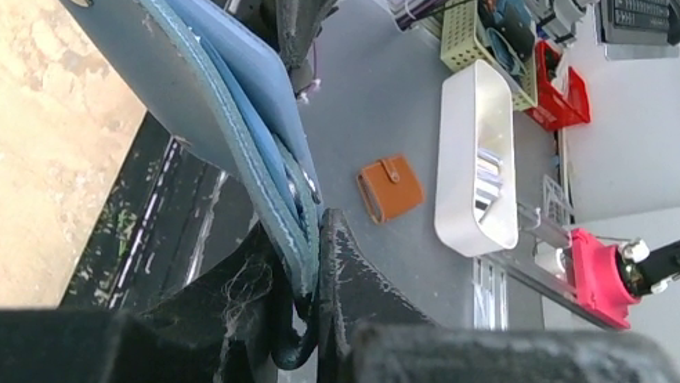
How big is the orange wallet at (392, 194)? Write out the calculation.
Physical size ≈ 8.0 cm
Edge pixels: (376, 161), (402, 213)
Size in the image = √((402 − 376)² + (213 − 161)²) = 58 px
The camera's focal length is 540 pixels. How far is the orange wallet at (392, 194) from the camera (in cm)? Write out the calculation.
Distance from the camera = focal length × physical size ÷ size in the image = 540 × 8.0 ÷ 58 = 74.5 cm
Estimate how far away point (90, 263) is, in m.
0.476
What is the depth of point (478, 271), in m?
0.841
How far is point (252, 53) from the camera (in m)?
0.106
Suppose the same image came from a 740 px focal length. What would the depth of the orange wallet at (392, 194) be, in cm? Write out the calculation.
Distance from the camera = focal length × physical size ÷ size in the image = 740 × 8.0 ÷ 58 = 102.1 cm
